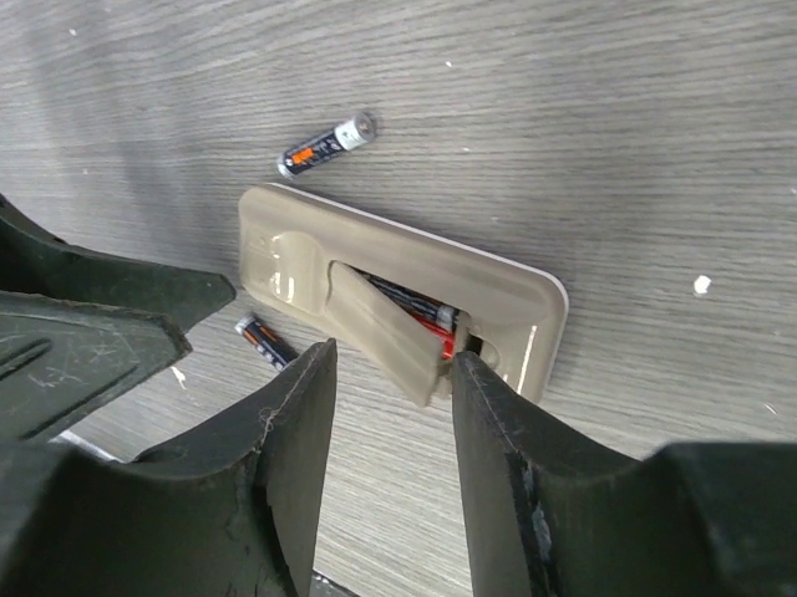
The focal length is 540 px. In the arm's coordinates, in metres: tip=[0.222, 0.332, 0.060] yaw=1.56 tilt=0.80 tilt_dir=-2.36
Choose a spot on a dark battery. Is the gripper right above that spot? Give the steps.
Dark battery: at (354, 133)
Where the gripper would land: (437, 334)
Offset right in the picture ≈ -0.044 m
Offset up in the picture ≈ 0.058 m
Picture right, in the arm's axes = (cos(yaw), sin(yaw)) = (cos(1.56), sin(1.56)) = (0.011, 1.000)
Picture up, in the arm's axes = (-sin(yaw), cos(yaw)) = (-1.000, 0.011)
Move = offset right × picture right + offset up × picture up = -0.044 × (0.011, 1.000) + 0.058 × (-1.000, 0.011) = (-0.058, -0.043) m
Target = tip + move = (0.222, 0.332) + (-0.058, -0.043) = (0.164, 0.289) m
Distance to move = √((-0.058)² + (-0.043)²) = 0.072 m
Lined up (within 0.02 m)? 0.072 ≥ 0.02, so no
